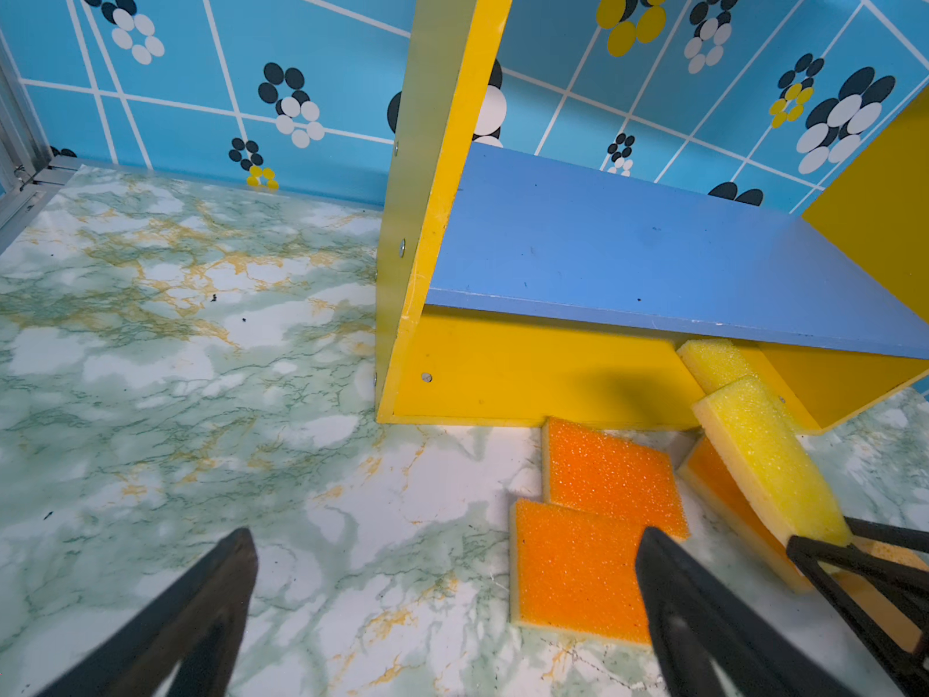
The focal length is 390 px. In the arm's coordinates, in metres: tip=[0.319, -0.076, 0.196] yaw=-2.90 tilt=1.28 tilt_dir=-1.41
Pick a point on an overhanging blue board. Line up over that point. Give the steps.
Overhanging blue board: pixel (565, 240)
Where the gripper would land: (352, 668)
Error right in the image ≈ 0.111 m
Error up in the image ≈ 0.224 m
Image right, in the arm's axes = (cos(yaw), sin(yaw)) = (cos(-2.90), sin(-2.90)) = (-0.971, -0.239)
Image up, in the arm's axes = (-sin(yaw), cos(yaw)) = (0.239, -0.971)
Move = error right × image right + error up × image up = 0.111 × (-0.971, -0.239) + 0.224 × (0.239, -0.971) = (-0.054, -0.244) m
Target = tip + move = (0.319, -0.076) + (-0.054, -0.244) = (0.265, -0.320) m
Distance to move = √((-0.054)² + (-0.244)²) = 0.250 m
Lined up to begin with (within 0.02 m)? 0.250 ≥ 0.02, so no
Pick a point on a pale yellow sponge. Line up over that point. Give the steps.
Pale yellow sponge: pixel (781, 482)
Where the gripper would land: (352, 668)
Error right in the image ≈ 0.263 m
Error up in the image ≈ 0.086 m
Image right, in the arm's axes = (cos(yaw), sin(yaw)) = (cos(-2.90), sin(-2.90)) = (-0.971, -0.239)
Image up, in the arm's axes = (-sin(yaw), cos(yaw)) = (0.239, -0.971)
Move = error right × image right + error up × image up = 0.263 × (-0.971, -0.239) + 0.086 × (0.239, -0.971) = (-0.235, -0.146) m
Target = tip + move = (0.319, -0.076) + (-0.235, -0.146) = (0.084, -0.222) m
Distance to move = √((-0.235)² + (-0.146)²) = 0.277 m
Lined up to begin with (within 0.02 m)? 0.277 ≥ 0.02, so no
